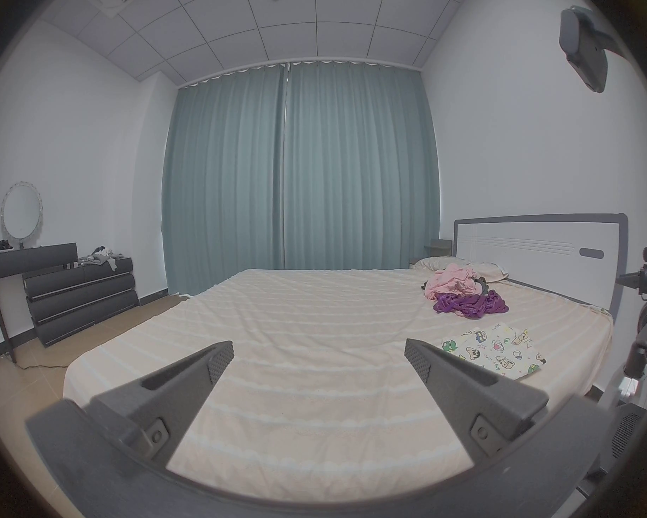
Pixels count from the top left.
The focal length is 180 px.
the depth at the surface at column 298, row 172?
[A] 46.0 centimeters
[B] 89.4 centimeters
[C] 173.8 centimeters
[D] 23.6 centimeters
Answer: C
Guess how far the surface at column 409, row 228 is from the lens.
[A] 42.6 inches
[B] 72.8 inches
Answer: B
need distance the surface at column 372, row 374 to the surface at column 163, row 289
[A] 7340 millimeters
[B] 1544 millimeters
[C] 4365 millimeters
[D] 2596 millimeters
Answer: D
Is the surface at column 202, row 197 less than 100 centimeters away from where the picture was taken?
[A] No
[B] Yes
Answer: A
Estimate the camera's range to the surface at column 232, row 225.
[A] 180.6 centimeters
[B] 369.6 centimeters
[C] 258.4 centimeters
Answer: A
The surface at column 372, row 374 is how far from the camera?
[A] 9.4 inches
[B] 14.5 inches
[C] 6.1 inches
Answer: B
